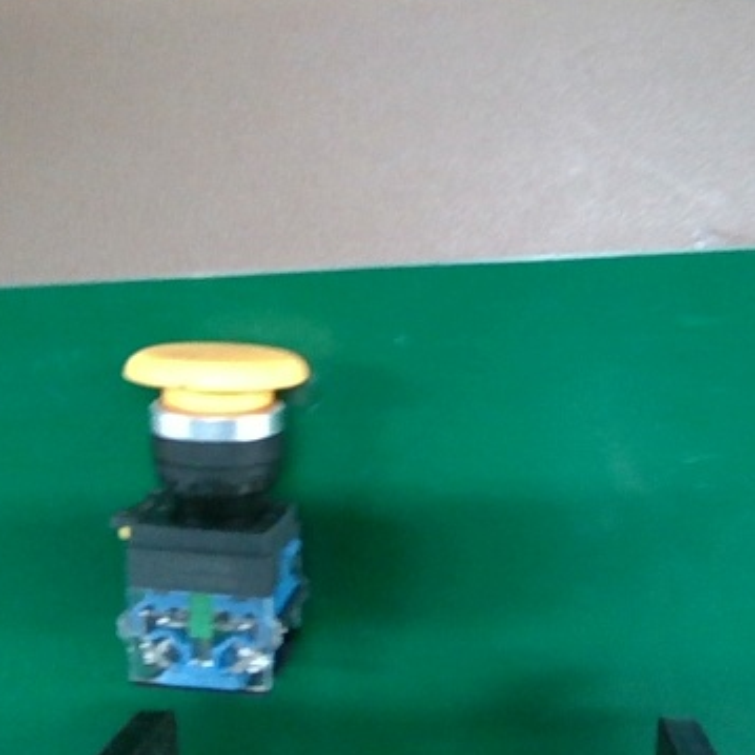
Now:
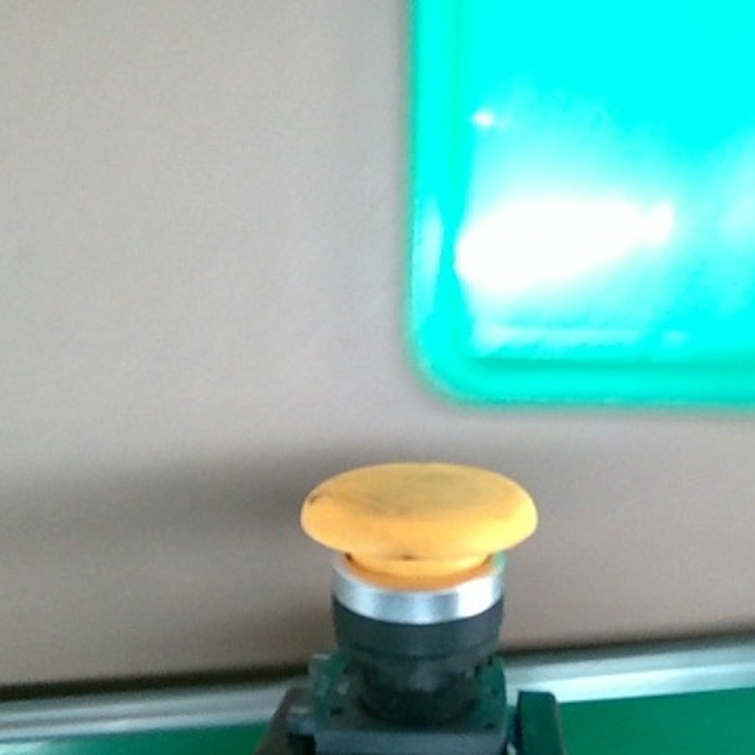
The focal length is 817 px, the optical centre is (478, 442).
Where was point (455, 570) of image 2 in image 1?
moved
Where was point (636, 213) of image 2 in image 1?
out of view
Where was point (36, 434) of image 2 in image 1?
[332, 13]
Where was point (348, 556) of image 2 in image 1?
moved
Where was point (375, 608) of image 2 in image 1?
moved
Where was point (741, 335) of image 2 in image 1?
out of view
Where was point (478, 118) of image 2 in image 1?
out of view
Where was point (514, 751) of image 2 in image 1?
on the gripper
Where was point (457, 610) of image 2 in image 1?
moved
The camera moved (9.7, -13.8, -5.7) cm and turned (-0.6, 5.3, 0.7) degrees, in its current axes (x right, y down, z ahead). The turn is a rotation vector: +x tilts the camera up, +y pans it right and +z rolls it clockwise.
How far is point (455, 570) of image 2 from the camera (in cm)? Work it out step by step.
Match in image 1: it moved, so can't triangulate
Depth by eye ≈ 13.7 cm
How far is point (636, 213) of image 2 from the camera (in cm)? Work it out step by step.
Match in image 1: out of view, so can't triangulate
Depth by eye ≈ 32.0 cm
